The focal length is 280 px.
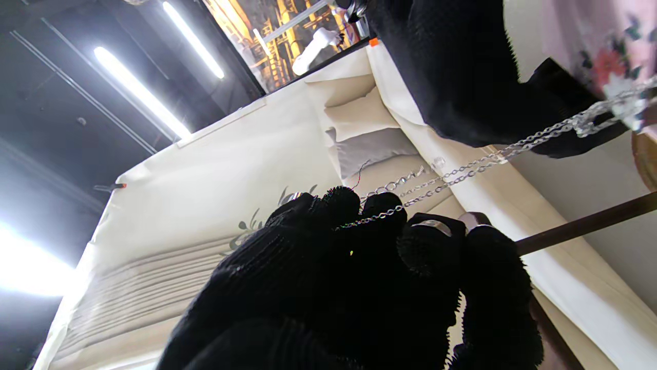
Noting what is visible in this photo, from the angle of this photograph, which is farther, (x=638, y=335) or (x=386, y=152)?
(x=386, y=152)

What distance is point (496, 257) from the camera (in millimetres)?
98

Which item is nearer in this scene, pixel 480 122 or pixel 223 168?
pixel 480 122

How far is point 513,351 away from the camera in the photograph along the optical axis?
0.299 feet

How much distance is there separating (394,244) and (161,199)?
974mm

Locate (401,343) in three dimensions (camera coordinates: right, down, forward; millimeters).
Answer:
(26, 48, 91)

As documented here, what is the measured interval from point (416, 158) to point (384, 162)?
76mm

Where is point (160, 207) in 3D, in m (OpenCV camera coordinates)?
(-0.506, 0.035, 0.881)

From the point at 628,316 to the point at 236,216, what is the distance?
0.731 m

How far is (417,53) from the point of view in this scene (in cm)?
13.1

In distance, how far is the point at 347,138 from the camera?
0.787 meters

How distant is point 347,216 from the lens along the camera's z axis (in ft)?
0.370

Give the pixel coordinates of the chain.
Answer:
(477,167)

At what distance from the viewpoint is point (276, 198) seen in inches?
29.01

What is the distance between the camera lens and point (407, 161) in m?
0.680

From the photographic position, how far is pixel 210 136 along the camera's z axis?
99.1cm

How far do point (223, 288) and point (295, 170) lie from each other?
2.363 feet
